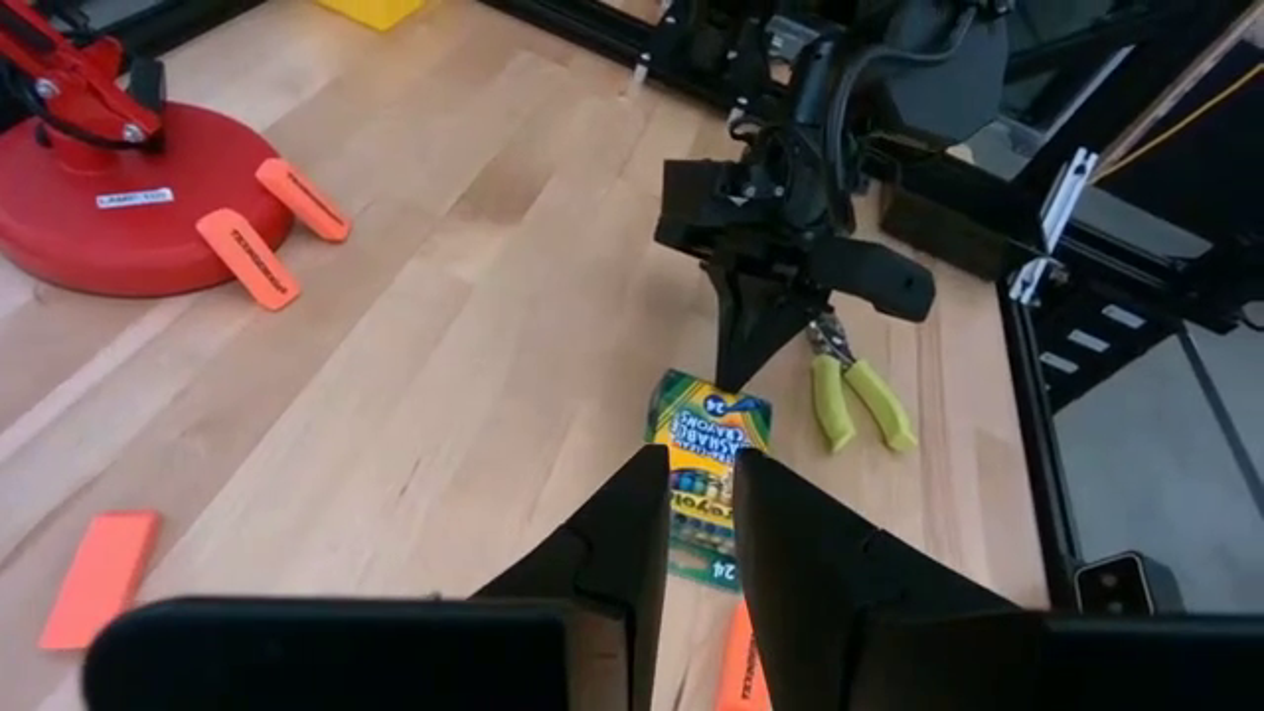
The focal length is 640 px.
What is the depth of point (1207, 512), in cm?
185.9
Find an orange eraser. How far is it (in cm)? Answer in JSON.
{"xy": [103, 579], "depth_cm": 25.6}
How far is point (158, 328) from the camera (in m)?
0.338
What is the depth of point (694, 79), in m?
0.652
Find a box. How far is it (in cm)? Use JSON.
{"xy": [708, 423], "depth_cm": 38.0}
